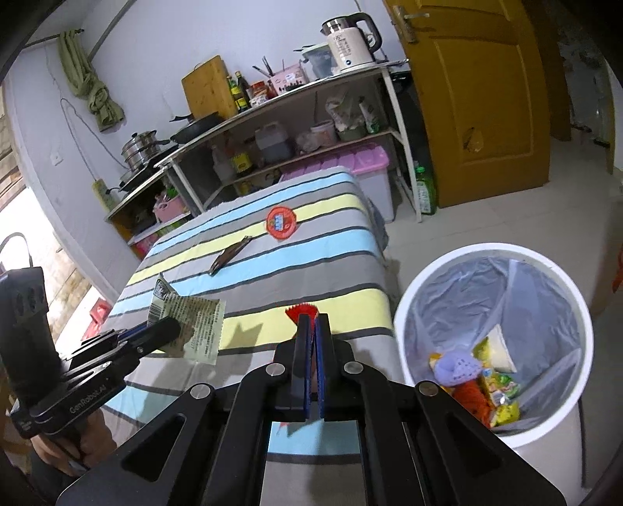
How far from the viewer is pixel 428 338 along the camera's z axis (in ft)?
0.967

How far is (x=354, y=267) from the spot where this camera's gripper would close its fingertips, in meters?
0.134

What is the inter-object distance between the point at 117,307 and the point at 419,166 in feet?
4.024

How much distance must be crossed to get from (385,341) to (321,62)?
3.657 ft

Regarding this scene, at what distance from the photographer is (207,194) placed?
3.857ft

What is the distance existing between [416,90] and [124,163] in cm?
186.9

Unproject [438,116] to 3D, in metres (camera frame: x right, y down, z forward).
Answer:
(0.536, -0.604, 0.757)

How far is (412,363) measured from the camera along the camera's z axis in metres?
0.219

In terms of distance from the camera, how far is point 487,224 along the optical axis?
85.8 centimetres

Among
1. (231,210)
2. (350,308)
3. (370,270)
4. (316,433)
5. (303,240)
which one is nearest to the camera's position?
(316,433)

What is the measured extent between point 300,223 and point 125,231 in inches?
59.81

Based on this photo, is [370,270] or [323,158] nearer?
[370,270]

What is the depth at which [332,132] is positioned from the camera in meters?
1.076

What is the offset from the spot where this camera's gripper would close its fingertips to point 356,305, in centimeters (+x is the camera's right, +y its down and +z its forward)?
(4.2, 0.4, 8.6)

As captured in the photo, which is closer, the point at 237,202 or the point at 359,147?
the point at 237,202

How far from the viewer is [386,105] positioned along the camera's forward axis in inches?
38.35

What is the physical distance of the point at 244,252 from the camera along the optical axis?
362 millimetres

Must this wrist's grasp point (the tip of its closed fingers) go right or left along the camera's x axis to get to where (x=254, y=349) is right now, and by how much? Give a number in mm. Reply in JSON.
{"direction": "left", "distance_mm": 55}

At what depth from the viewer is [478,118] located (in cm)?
71.3

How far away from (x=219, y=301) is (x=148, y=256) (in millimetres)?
529

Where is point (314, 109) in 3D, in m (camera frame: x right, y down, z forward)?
(0.023, -0.833, 1.121)

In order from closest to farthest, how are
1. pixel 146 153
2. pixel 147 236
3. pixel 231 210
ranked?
pixel 231 210 → pixel 146 153 → pixel 147 236

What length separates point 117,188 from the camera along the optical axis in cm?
115.0

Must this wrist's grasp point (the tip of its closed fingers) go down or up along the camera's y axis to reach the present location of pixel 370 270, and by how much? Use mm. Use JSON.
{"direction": "up", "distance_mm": 28}

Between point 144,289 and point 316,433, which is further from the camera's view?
point 144,289

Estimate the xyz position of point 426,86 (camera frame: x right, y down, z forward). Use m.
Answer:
(0.467, -0.697, 0.682)

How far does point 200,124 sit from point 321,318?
1.211 metres
